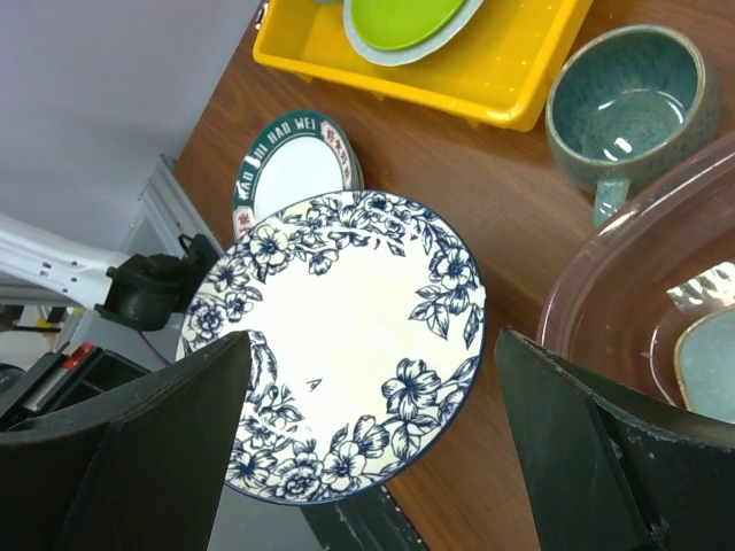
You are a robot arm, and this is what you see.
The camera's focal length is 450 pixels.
<question>How many centimeters is the grey-green ceramic mug from the camera along each axis? The axes are x right, y down, z forward; give signed x, y, z.</question>
<answer>19.8, -14.0, 34.4</answer>
